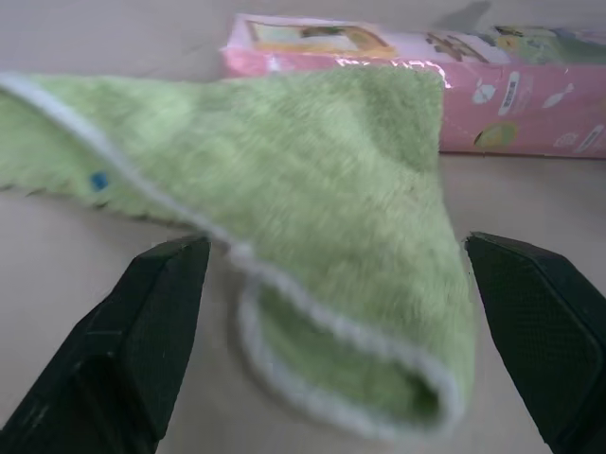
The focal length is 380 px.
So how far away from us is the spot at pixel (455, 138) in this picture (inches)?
8.6 inches
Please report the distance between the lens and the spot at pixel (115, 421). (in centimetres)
6.0 centimetres
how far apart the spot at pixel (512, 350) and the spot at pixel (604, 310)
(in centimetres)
2.2 centimetres
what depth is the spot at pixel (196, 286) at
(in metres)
0.093 metres
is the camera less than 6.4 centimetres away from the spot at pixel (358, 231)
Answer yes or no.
No
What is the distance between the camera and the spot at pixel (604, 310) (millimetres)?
62 millimetres
